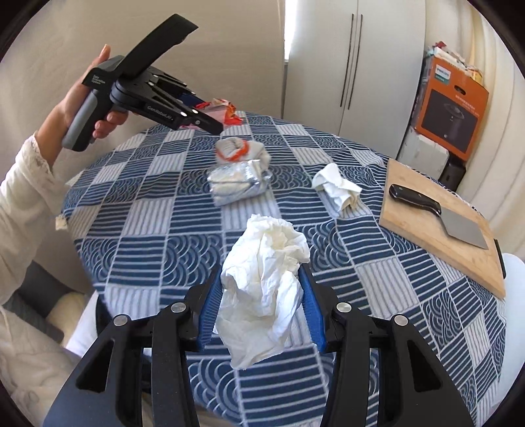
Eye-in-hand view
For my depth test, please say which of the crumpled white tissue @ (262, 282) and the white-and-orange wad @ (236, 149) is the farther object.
the white-and-orange wad
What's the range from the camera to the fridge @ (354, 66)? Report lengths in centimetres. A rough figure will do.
98 centimetres
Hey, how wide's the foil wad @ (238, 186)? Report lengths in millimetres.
49 millimetres
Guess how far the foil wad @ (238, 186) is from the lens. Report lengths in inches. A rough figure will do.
10 inches
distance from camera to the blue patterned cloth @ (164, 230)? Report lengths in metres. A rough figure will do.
0.25 metres
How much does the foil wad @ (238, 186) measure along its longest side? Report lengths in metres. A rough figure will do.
0.08 metres
